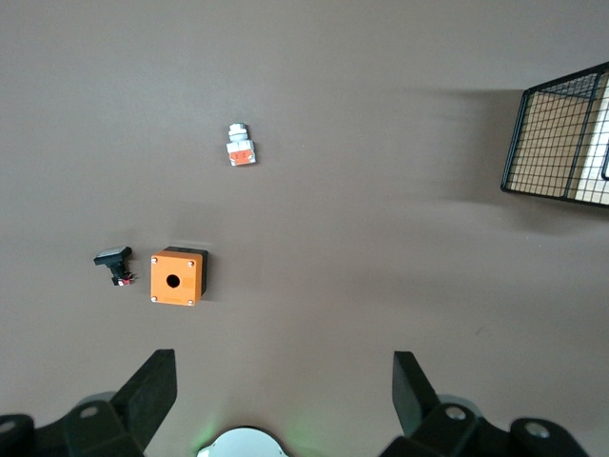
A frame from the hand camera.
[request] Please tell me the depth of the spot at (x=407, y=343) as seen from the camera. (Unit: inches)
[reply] 25.6 in
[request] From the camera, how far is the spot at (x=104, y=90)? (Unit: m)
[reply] 0.583 m
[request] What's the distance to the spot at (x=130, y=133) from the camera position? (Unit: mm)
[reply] 596 mm
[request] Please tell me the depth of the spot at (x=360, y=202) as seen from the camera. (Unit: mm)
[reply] 605 mm
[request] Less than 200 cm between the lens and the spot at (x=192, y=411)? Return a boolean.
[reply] true
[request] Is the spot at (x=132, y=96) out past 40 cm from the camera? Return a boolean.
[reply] true
